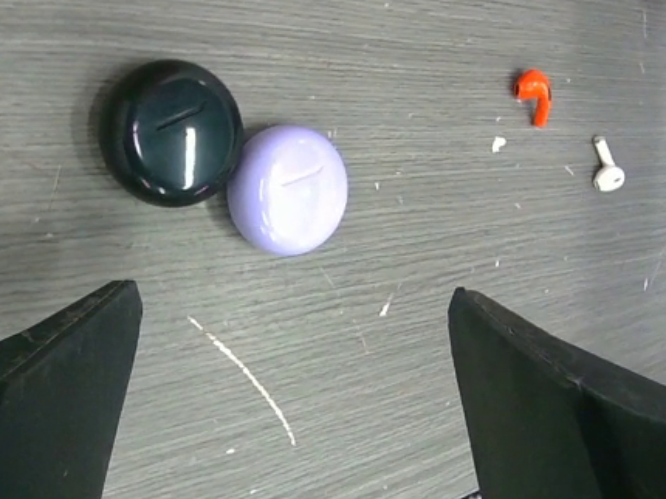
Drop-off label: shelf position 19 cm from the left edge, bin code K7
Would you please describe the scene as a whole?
Two glossy round cases, one black and one pale lilac, sit side by side on a worn grey wood-grain surface. An orange-red earbud and a white one lie apart from them towards the upper right. Two dark gripper fingers reach in from the lower corners, and the surface has pale scuffs and chips.
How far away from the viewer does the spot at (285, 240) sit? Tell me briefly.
Around 0.224 m.
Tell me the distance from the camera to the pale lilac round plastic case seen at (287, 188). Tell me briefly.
Around 0.220 m.
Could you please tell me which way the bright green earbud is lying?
No earbud is green; they're orange-red and white.
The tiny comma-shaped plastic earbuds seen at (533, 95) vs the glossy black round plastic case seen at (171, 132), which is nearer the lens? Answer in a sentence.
Pretty sure it's the glossy black round plastic case.
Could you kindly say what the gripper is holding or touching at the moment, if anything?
Nothing, it appears empty.
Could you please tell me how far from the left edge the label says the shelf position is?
19 cm
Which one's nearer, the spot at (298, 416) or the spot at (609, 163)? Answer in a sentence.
The spot at (298, 416) is the nearer one.
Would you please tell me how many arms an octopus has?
Eight
